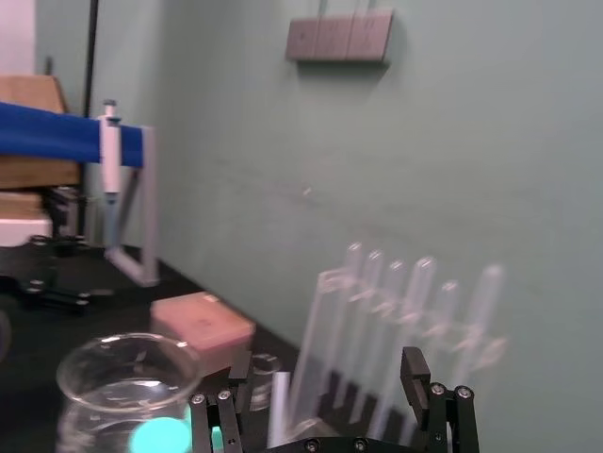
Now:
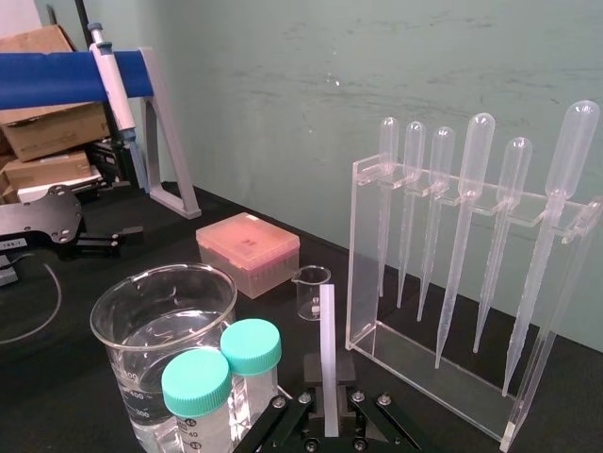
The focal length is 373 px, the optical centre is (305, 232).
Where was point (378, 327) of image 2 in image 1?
[317, 423]
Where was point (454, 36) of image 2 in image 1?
[409, 179]
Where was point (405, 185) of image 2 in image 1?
[360, 300]
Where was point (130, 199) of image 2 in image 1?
[87, 256]
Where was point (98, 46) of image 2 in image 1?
[107, 119]
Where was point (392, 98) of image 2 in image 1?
[352, 215]
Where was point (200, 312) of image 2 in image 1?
[159, 384]
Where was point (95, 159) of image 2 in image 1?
[47, 204]
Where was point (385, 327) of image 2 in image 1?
[324, 424]
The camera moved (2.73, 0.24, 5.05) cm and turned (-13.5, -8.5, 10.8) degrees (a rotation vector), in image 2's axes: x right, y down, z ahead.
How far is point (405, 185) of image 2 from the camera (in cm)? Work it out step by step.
Same point in image 1: (360, 300)
Lens distortion: small
Corrected for the turn = (360, 300) rotated by (13.5, 8.5, -10.8) degrees = (421, 195)
Parallax in x = 421 - 405 = 16 px
Pixels from centre = 421 - 305 = 116 px
Depth = (focal length · move right - pixels from centre · move ahead) / parallax = (373 · 2.73 - 116 · 5.05) / 16 = (1018.29 - 585.8) / 16 = 432.49 / 16 = 27.0 cm
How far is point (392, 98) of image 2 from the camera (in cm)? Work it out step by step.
Same point in image 1: (352, 215)
Lens distortion: small
Corrected for the turn = (352, 215) rotated by (13.5, 8.5, -10.8) degrees = (400, 108)
Parallax in y = 108 - 98 = 10 px
Pixels from centre = 108 - 232 = -124 px
Depth = (focal length · move down - pixels from centre · move ahead) / parallax = (373 · 0.24 - (-124) · 5.05) / 10 = (89.52 - (-626.2)) / 10 = 715.72 / 10 = 71.6 cm
